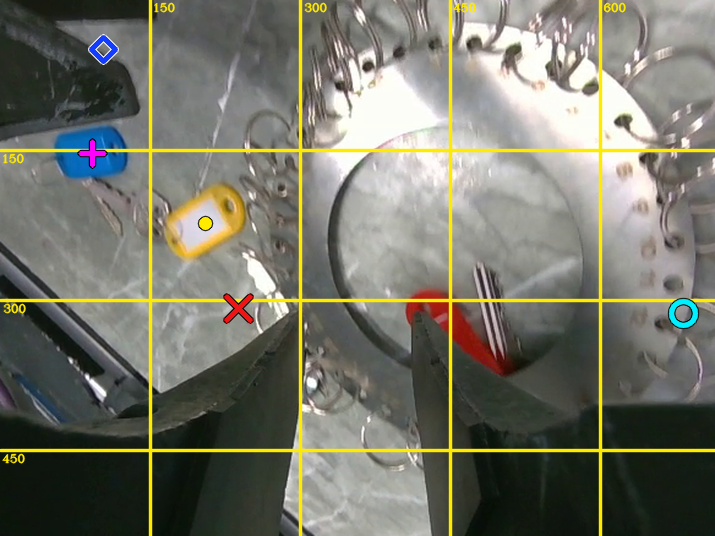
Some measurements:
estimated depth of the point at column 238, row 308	21.9 cm
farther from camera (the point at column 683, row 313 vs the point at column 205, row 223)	The point at column 205, row 223
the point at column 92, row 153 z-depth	22.7 cm
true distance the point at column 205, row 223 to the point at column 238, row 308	4.1 cm
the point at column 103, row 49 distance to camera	20.7 cm
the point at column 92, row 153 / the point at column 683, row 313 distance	24.4 cm
